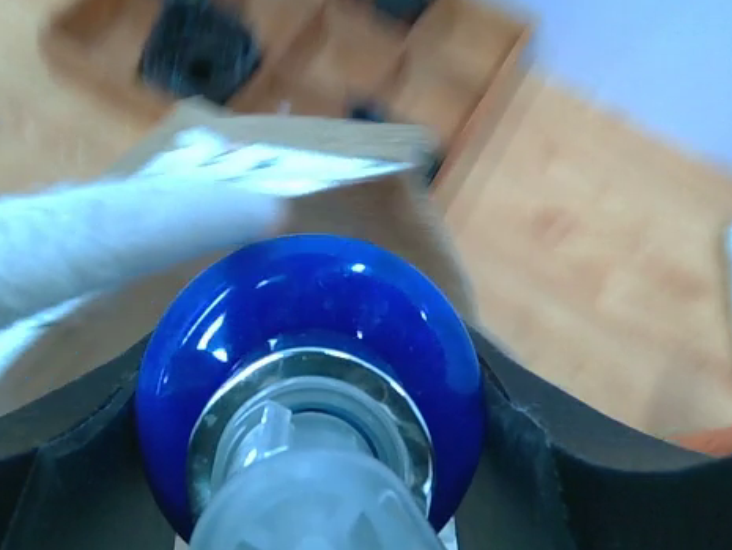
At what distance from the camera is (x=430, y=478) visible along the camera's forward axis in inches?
3.69

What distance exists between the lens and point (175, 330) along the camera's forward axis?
0.326ft

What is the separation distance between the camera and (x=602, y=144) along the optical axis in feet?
1.886

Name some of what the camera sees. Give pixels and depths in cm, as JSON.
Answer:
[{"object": "blue-pump bottle", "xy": [307, 330], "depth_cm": 10.2}]

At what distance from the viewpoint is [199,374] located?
0.098 metres

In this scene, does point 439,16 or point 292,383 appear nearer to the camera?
point 292,383

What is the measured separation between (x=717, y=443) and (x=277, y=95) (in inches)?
16.53

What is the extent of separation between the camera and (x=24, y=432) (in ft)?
0.249

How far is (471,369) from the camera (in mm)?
103

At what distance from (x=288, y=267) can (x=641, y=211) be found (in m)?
0.522

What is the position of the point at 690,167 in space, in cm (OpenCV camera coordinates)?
(30.6, -10.1, 58.0)

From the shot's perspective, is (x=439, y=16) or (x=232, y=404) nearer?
(x=232, y=404)

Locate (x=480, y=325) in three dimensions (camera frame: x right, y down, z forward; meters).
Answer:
(0.090, 0.039, 0.486)

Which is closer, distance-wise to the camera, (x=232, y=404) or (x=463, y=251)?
(x=232, y=404)

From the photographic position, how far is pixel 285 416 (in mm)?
86

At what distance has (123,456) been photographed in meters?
0.088

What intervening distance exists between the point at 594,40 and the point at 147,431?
1.814 ft

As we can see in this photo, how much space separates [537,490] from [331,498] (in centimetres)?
2.3
